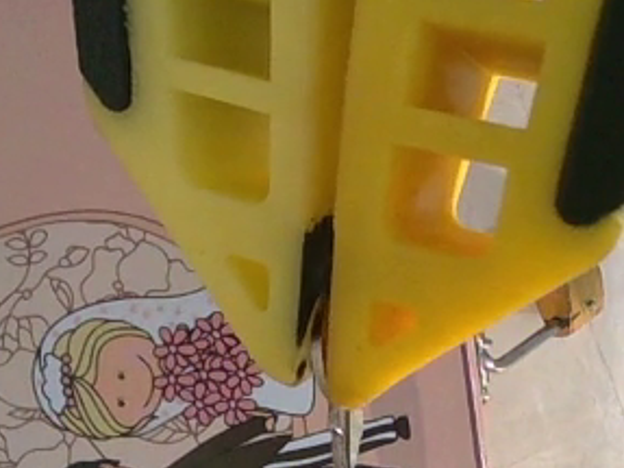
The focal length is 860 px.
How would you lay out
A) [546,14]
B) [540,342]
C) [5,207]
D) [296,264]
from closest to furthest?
[546,14], [296,264], [5,207], [540,342]

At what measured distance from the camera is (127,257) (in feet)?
0.705

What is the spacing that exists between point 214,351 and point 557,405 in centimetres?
14.6

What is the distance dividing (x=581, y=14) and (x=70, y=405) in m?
0.184

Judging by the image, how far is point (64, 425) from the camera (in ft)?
0.713

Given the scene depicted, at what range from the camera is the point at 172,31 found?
0.265ft

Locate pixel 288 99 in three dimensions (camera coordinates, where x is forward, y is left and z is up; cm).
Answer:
(7.8, 0.2, 1.2)

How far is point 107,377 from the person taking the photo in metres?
0.217

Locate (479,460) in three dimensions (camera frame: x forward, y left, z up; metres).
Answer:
(0.218, -0.043, -0.058)

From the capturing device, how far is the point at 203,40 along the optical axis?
0.269ft

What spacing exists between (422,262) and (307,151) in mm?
15

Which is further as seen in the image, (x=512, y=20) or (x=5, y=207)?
(x=5, y=207)

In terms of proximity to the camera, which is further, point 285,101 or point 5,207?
point 5,207

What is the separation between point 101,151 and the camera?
0.700 ft

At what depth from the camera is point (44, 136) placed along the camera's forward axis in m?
0.213

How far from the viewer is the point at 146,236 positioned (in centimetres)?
21.5

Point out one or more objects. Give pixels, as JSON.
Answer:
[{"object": "key", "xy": [340, 458]}]

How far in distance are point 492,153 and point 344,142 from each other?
0.014 metres
